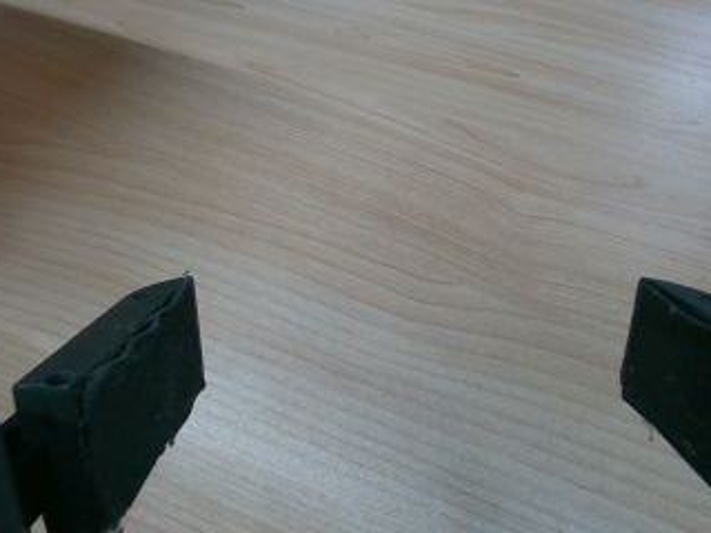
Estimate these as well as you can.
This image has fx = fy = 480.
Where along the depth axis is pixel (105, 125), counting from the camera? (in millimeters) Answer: about 223 millimeters
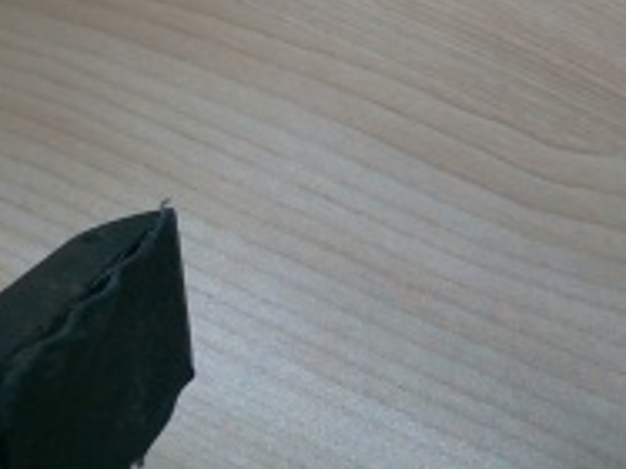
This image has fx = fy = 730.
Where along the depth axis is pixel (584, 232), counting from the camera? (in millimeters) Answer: about 150 millimeters
